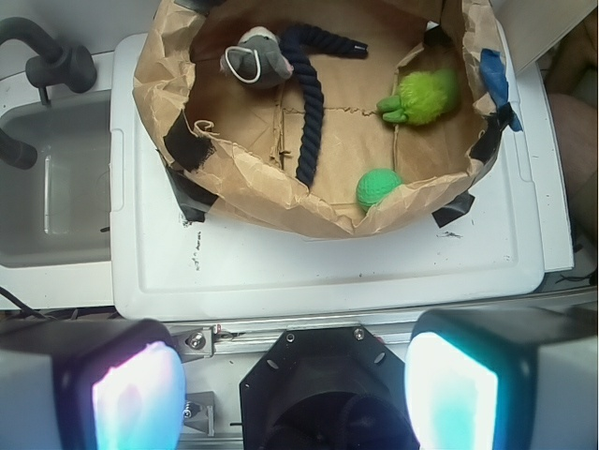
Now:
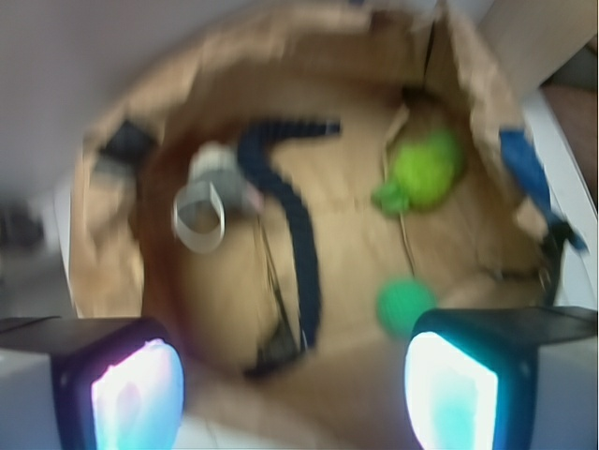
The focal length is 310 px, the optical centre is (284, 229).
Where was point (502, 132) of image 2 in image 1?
[483, 51]
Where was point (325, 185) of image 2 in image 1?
[343, 91]
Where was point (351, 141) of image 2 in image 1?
[372, 65]
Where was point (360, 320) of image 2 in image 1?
[341, 198]
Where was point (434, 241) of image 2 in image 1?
[417, 156]
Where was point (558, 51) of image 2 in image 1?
[549, 30]
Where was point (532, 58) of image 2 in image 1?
[530, 36]
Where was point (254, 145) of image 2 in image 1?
[297, 37]
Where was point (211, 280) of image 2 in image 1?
[231, 137]
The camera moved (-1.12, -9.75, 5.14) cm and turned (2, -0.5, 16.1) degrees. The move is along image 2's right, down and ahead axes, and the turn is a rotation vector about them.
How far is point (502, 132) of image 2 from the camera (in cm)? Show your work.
Same point in image 1: (483, 51)
Lens distortion: too large to triangulate
Depth by eye ≈ 14.1 cm
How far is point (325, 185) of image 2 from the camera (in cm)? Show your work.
Same point in image 1: (343, 91)
Lens distortion: small
With the camera's turn undone = (343, 91) rotated by (-2, 0.5, -16.1) degrees = (306, 92)
Parallax in y = 92 - 185 = -93 px
Pixels from centre = 92 - 229 = -137 px
Depth = (focal length * move down - pixels from centre * move ahead) / parallax = (310 * (-9.75) - (-137) * 5.14) / (-93) = (-3022.5 - (-704.18)) / (-93) = -2318.32 / (-93) = 24.9 cm
